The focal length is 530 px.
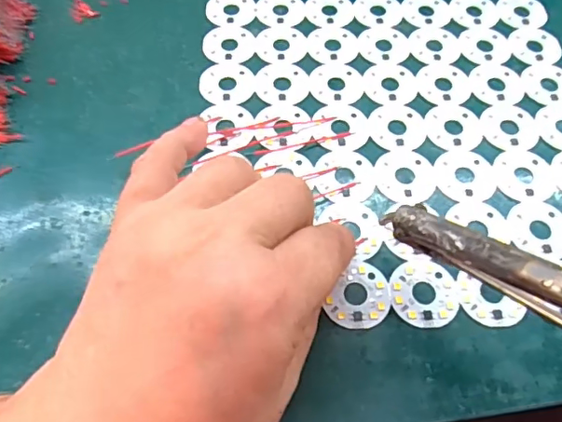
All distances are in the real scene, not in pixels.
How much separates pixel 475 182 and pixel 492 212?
18mm

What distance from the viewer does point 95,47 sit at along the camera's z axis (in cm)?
30.9

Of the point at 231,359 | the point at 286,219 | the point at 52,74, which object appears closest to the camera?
the point at 231,359

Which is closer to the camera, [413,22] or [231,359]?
[231,359]

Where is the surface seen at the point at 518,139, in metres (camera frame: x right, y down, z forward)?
(0.127, -0.038, 0.279)

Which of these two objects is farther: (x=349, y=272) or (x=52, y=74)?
(x=52, y=74)

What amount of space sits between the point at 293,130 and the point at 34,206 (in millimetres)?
134

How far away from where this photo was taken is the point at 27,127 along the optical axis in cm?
27.9

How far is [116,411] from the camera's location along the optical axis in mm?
163

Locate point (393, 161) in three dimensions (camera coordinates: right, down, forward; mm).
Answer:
(58, -26, 271)

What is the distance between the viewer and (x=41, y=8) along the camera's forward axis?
1.063 feet

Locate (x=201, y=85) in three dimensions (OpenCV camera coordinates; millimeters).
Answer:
(-45, -71, 294)

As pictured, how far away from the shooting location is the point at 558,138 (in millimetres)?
280

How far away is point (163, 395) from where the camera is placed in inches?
6.25

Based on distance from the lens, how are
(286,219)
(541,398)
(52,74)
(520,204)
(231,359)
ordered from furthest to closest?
(52,74) → (520,204) → (541,398) → (286,219) → (231,359)

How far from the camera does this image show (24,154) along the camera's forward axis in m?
0.270

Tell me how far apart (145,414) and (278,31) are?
0.766 feet

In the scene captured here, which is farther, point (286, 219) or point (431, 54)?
point (431, 54)

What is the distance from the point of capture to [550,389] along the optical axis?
0.221 metres

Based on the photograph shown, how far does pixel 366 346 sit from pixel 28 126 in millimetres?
205

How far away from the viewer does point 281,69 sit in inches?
11.84

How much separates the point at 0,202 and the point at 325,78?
18.1cm

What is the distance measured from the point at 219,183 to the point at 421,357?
0.112 m
